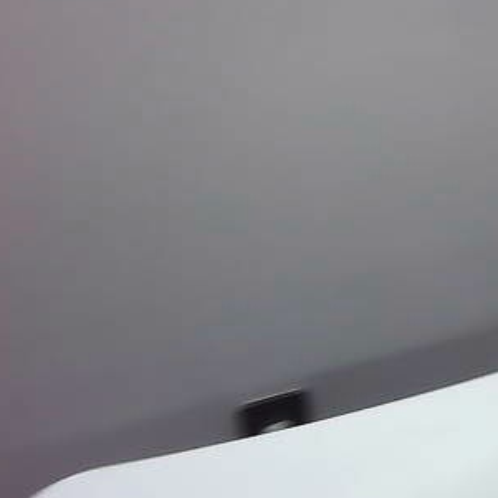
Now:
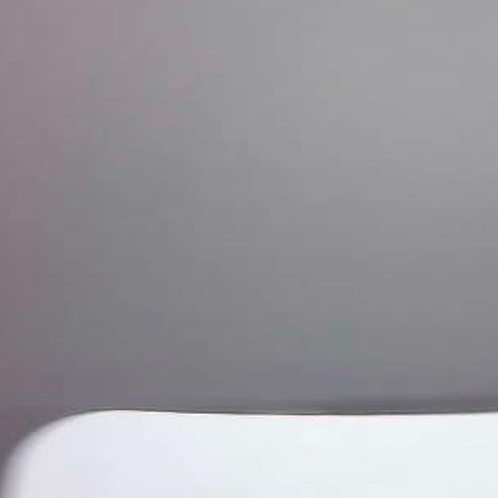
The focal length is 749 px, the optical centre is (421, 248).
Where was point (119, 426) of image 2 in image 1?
[96, 482]
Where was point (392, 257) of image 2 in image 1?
[339, 231]
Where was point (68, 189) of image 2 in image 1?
[4, 240]
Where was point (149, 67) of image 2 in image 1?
[50, 108]
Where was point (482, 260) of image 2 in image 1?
[427, 215]
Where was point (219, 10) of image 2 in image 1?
[103, 38]
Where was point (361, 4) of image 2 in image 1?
out of view
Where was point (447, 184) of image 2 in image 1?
[376, 152]
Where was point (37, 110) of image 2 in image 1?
out of view
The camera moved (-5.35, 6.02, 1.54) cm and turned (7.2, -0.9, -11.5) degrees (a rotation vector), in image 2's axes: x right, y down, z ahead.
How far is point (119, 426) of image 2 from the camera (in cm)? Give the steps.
In image 1: (96, 482)
Lens distortion: small
Without the rotation = (96, 482) rotated by (-7.2, 0.9, 11.5) degrees = (45, 515)
Parallax in y = 515 − 426 = 89 px
Pixels from centre = 515 − 248 = 267 px
Depth = (focal length × move down − pixels from centre × move ahead) / parallax = (749 × 6.02 − 267 × 1.54) / 89 = (4508.98 − 411.18) / 89 = 4097.8 / 89 = 46.0 cm
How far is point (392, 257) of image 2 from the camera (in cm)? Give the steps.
In image 1: (339, 231)
Lens distortion: small
Without the rotation = (339, 231) rotated by (-7.2, 0.9, 11.5) degrees = (346, 310)
Parallax in y = 310 − 257 = 53 px
Pixels from centre = 310 − 248 = 62 px
Depth = (focal length × move down − pixels from centre × move ahead) / parallax = (749 × 6.02 − 62 × 1.54) / 53 = (4508.98 − 95.48) / 53 = 4413.5 / 53 = 83.3 cm
